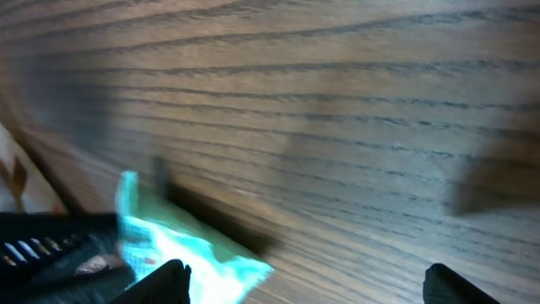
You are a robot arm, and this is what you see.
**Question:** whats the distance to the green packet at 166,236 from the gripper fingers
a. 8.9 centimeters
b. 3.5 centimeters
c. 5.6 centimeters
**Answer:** a

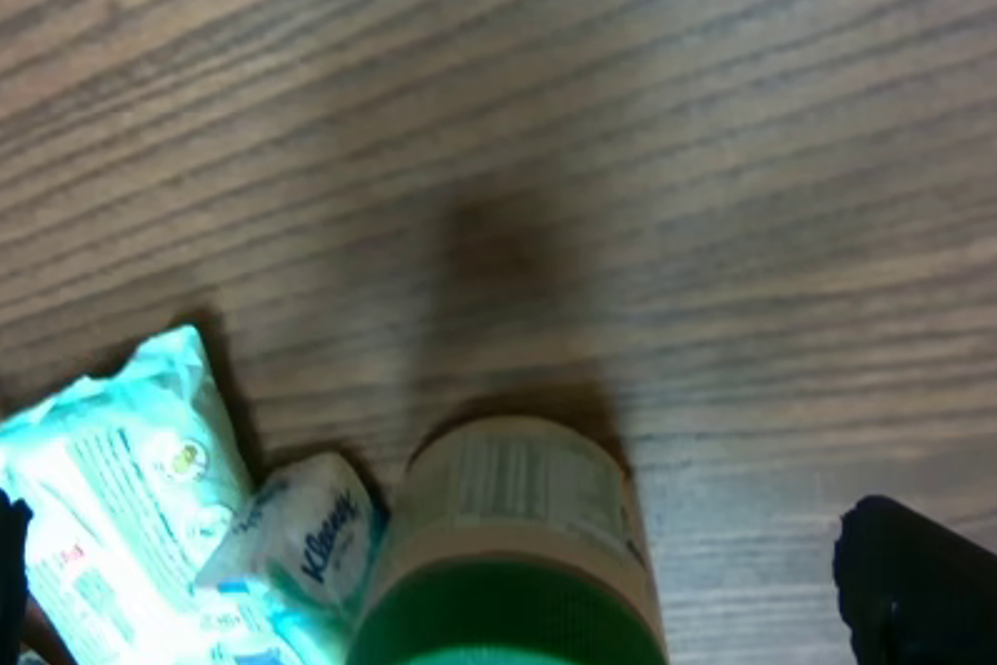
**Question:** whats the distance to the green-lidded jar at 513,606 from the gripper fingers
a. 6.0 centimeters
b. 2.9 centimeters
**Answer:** a

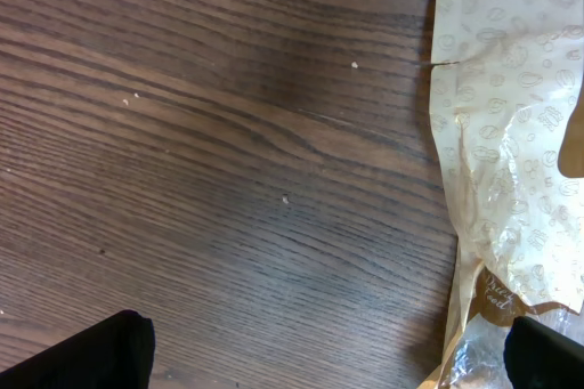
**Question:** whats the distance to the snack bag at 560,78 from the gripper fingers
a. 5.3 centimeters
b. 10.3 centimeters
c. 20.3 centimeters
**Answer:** b

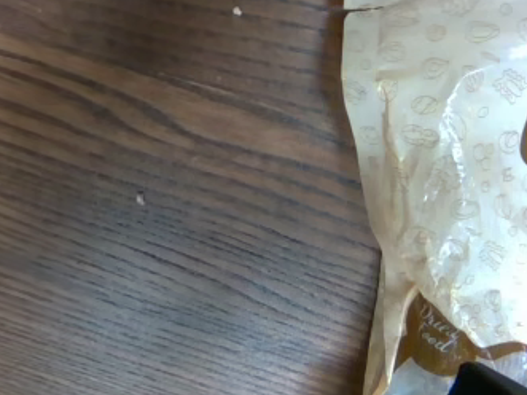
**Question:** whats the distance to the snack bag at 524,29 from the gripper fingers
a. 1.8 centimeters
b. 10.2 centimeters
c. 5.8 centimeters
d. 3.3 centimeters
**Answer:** b

